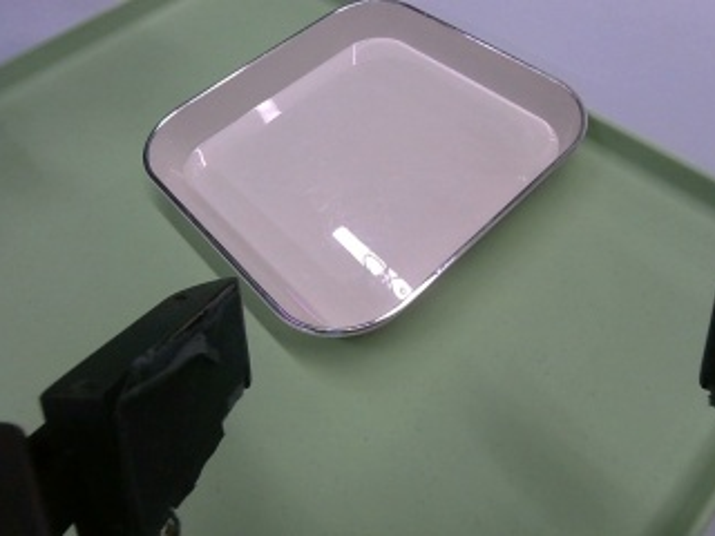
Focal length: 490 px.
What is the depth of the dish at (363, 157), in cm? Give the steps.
Real size ≈ 15.3 cm
Edges: (231, 262), (473, 38)
Size in the image = √((473 - 231)² + (262 - 38)²) = 330 px
Depth = focal length · real size / size in the image = 490 · 15.3 / 330 = 22.7 cm
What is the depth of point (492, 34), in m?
0.263
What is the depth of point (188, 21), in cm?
28.8
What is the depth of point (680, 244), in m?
0.183
